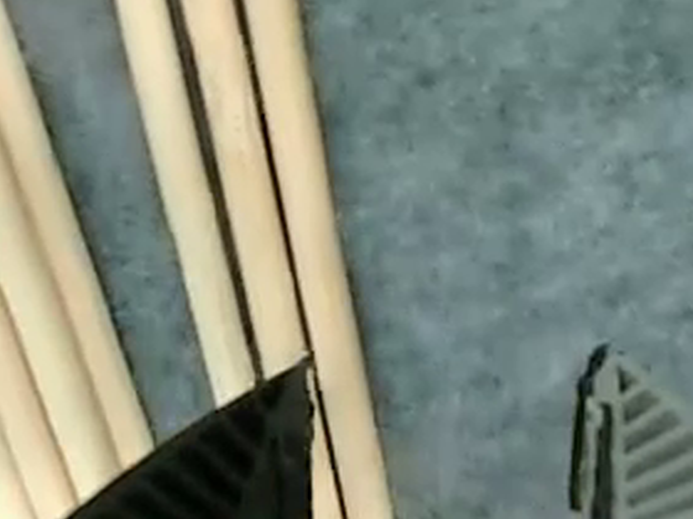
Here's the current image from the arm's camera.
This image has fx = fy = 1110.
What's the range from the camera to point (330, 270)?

13.0 cm

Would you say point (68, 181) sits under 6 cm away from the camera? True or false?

false

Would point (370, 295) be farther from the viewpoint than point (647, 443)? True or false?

true

